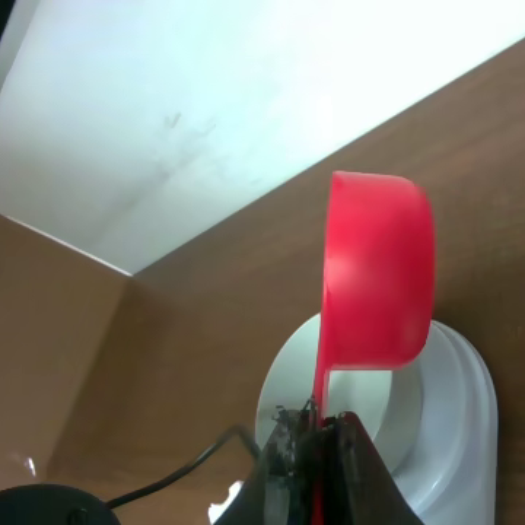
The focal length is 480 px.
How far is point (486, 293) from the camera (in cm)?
34.8
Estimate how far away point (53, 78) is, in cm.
63.2
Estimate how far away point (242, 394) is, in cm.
51.4
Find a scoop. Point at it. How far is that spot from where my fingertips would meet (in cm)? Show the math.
Where the fingertips would meet: pixel (327, 435), depth ≈ 9.5 cm
Scoop: pixel (376, 312), depth ≈ 10.4 cm
Forward = object depth − fingertip depth = 10.4 − 9.5 = 0.9 cm
Right of the fingertips ≈ 1.1 cm
Down from the fingertips ≈ -2.4 cm
Total distance = √(forward² + right² + down²) = √(0.9² + 1.1² + (-2.4)²) = 2.8 cm
